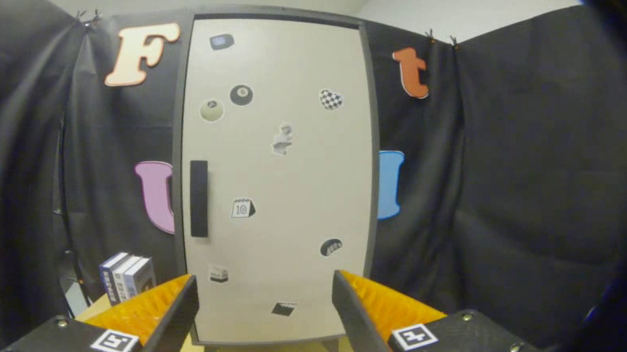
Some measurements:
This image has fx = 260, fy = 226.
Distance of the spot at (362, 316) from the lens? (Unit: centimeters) It's about 10.1 cm away.
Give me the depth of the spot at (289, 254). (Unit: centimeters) The depth is 45.6 cm.
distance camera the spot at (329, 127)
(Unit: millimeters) 466 mm.
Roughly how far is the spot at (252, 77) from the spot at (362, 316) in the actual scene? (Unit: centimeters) About 44.6 cm apart.
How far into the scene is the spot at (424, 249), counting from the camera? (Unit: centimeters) The camera is 117.6 cm from the spot at (424, 249).
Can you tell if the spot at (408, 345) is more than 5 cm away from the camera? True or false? True.
